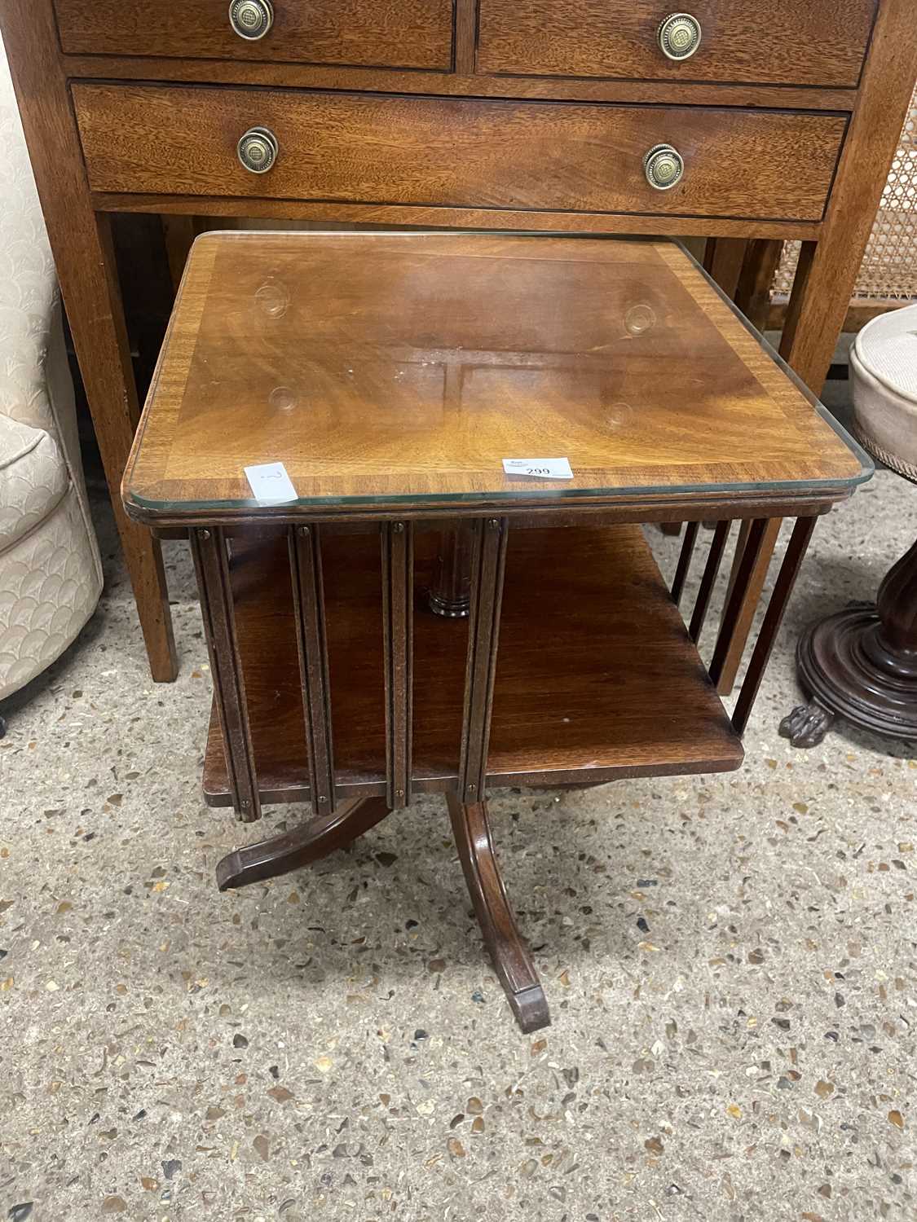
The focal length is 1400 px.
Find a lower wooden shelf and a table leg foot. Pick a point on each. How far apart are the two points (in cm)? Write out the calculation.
Lower wooden shelf: pixel (549, 670), depth: about 122.7 cm
Table leg foot: pixel (496, 916), depth: about 133.1 cm
Gap across the image: about 24.2 cm
Depth gap = 133.1 - 122.7 = 10.4 cm
Straight-line distance = sqrt(gap across the image^2 + depth gap^2) = sqrt(24.2^2 + 10.4^2) = 26.3 cm
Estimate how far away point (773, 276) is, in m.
1.748
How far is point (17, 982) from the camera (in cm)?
131.2
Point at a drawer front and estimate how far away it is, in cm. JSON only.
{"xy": [457, 151], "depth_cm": 125.9}
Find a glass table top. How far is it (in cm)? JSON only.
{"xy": [466, 379], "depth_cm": 108.4}
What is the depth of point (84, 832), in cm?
145.8
